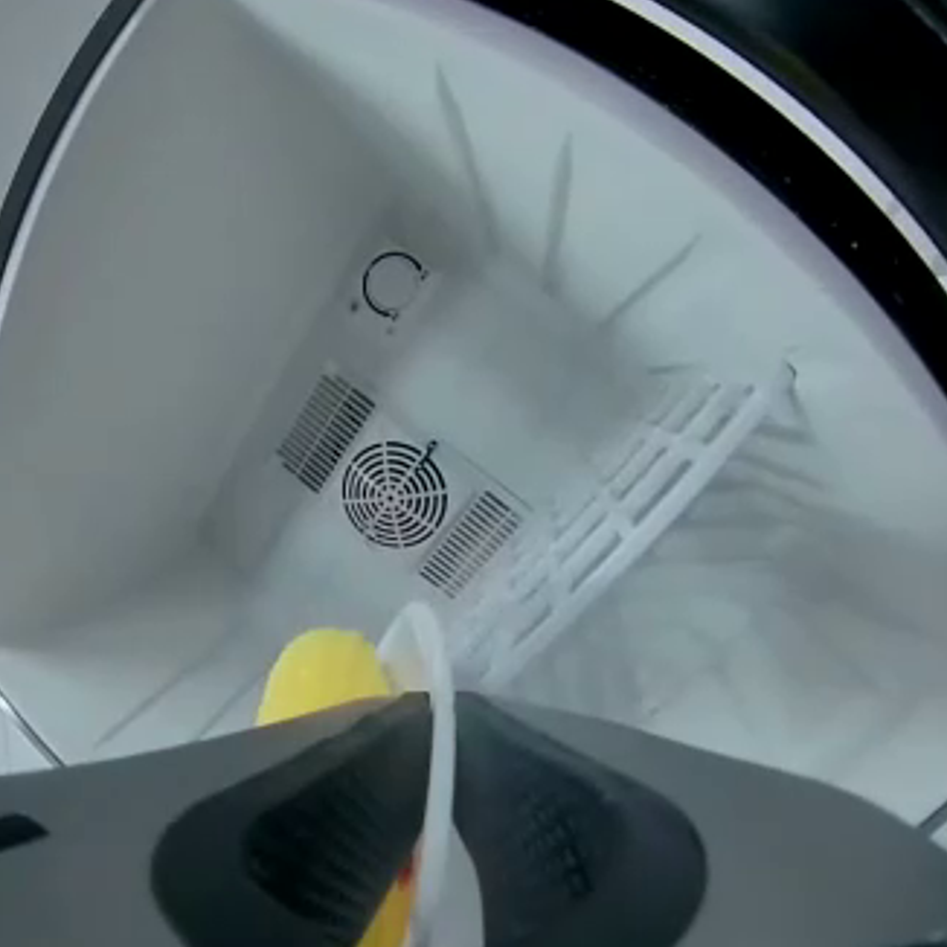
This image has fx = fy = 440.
Measured across, the round fan vent comes to 0.084 m.
Seen from the camera, the round fan vent lies at a depth of 0.324 m.
